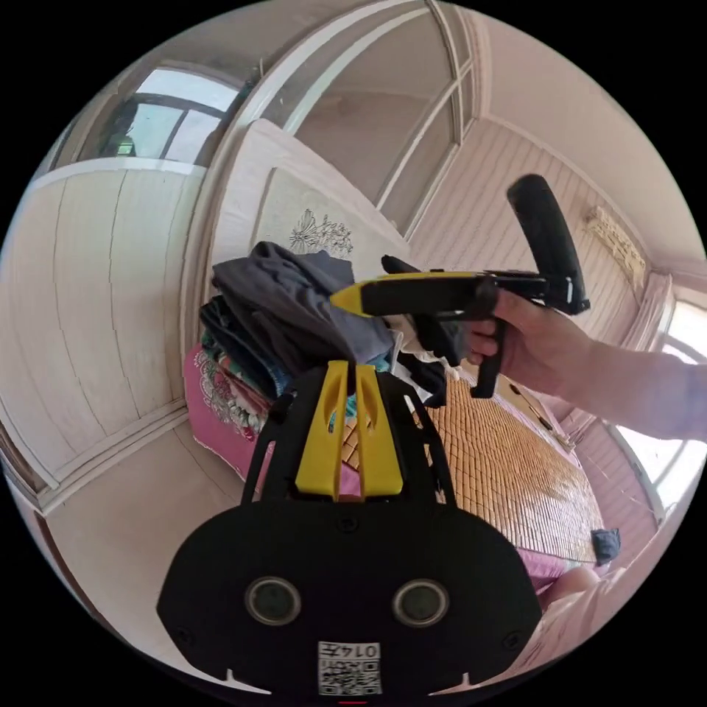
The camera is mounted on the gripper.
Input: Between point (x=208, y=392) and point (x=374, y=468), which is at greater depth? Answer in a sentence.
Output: Point (x=208, y=392), it's more distant.
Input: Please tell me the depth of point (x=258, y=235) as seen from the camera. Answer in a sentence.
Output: I'd say 37.3 cm.
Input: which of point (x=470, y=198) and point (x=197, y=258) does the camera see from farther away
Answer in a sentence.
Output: Point (x=470, y=198) is the more distant one.
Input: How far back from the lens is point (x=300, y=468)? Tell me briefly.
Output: Maybe 6.5 cm.
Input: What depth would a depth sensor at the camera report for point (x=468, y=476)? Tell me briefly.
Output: Roughly 56.9 cm from the viewpoint.
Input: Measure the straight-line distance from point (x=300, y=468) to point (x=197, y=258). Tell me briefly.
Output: 48.9 cm or so.
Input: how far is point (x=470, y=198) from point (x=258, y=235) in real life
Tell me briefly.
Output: 228.6 cm
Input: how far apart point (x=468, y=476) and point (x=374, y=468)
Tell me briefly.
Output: 71.4 cm or so.
